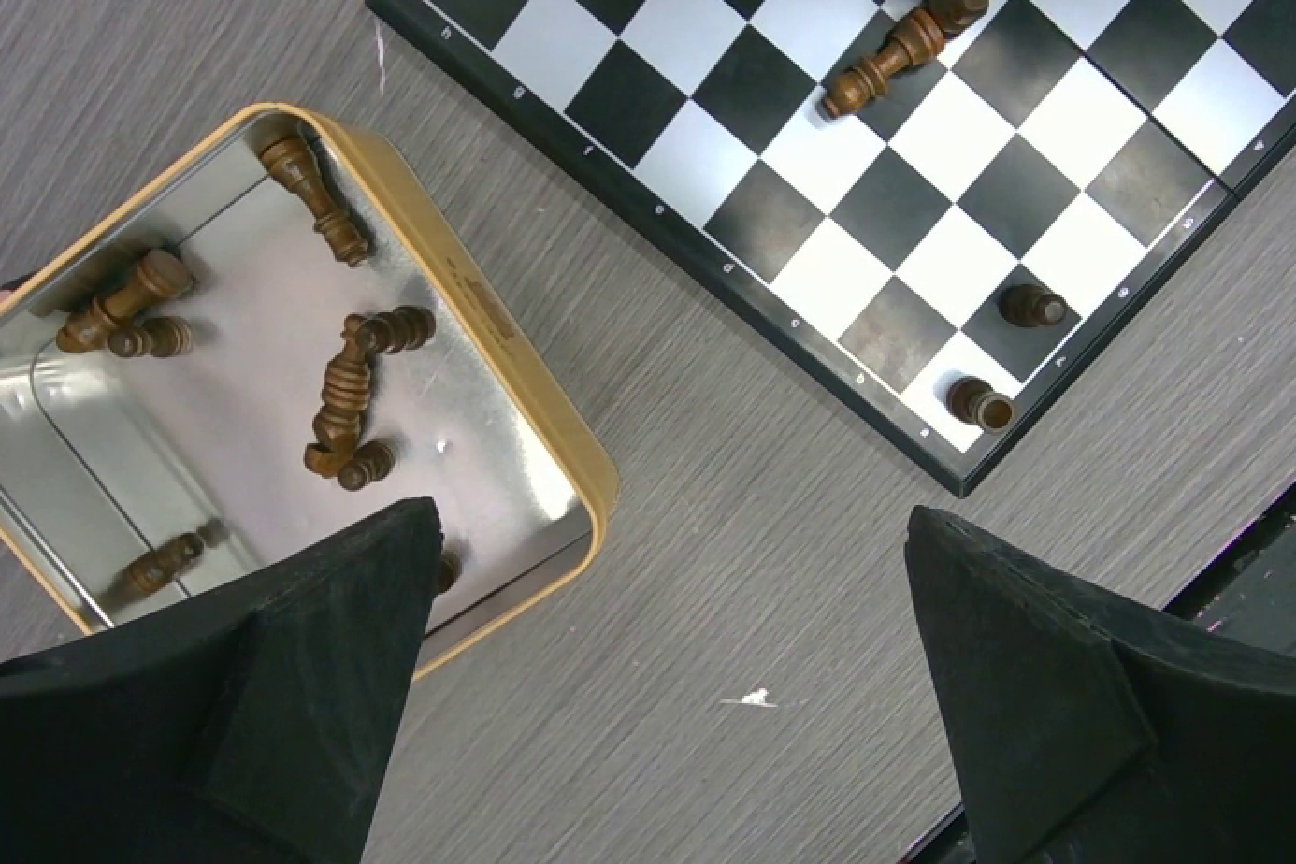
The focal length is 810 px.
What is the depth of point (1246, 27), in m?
0.270
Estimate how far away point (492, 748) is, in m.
0.353
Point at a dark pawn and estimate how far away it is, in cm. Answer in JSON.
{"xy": [1033, 307], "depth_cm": 28.0}
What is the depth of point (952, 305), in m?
0.292
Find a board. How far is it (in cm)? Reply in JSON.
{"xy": [1055, 154], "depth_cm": 28.0}
